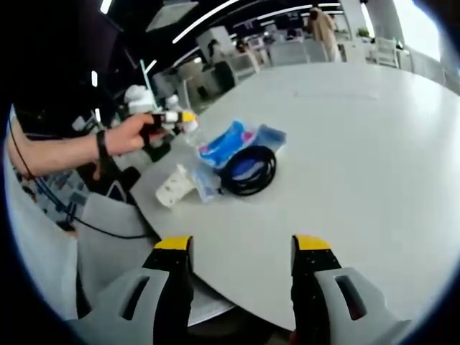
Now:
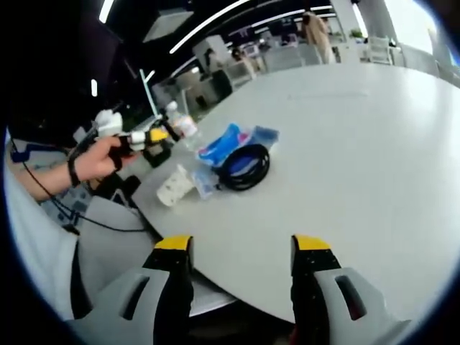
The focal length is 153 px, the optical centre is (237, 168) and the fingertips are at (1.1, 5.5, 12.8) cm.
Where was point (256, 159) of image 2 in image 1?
[262, 163]
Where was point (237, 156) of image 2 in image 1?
[241, 157]
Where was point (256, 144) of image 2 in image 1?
[261, 146]
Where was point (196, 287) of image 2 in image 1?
[196, 293]
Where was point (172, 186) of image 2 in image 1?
[171, 187]
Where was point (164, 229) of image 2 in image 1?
[163, 231]
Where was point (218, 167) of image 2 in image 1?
[220, 169]
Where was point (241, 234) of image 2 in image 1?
[243, 242]
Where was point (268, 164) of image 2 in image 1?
[274, 169]
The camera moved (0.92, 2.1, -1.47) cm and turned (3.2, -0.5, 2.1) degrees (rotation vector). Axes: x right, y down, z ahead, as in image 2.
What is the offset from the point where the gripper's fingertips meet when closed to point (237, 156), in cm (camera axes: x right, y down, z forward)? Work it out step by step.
Same point in image 1: (241, 157)
Lens distortion: small
Without the rotation = (241, 157) rotated by (-3.2, 0.5, -2.1) degrees = (242, 165)
Shift in y = 165 - 156 = 9 px, too small to triangulate
Depth by eye ≈ 32.3 cm
Right of the camera ≈ 0.1 cm
Down from the camera ≈ -2.7 cm
Offset = (right, down, depth) - fingertips = (0.1, -2.7, 32.3) - (1.1, 5.5, 12.8) = (-1.0, -8.2, 19.5) cm
Would closing now pinch that exact spot? no
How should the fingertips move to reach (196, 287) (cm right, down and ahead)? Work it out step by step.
Same point in image 1: (196, 293)
Lens distortion: too large to triangulate
Depth by eye ≈ 17.5 cm
Right of the camera ≈ -6.2 cm
Down from the camera ≈ 18.2 cm
Offset = (right, down, depth) - fingertips = (-6.2, 18.2, 17.5) - (1.1, 5.5, 12.8) = (-7.3, 12.7, 4.7) cm
Would closing now pinch that exact spot? no
